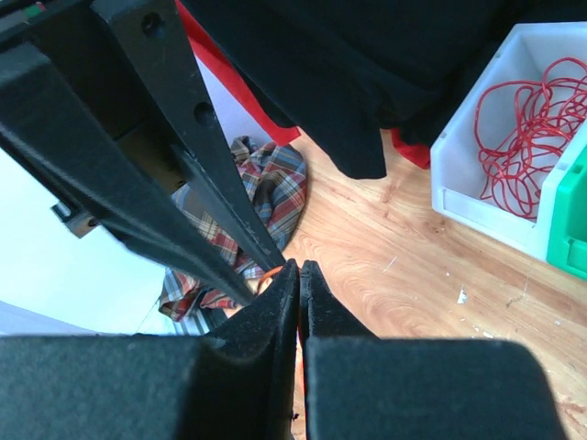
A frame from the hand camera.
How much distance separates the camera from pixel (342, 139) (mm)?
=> ~334 millimetres
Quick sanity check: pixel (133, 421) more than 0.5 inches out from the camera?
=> yes
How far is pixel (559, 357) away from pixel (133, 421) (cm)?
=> ~33.7 centimetres
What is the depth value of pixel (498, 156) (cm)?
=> ~36.8 centimetres
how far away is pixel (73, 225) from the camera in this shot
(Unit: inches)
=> ~7.1 inches
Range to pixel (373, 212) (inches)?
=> ~19.1 inches
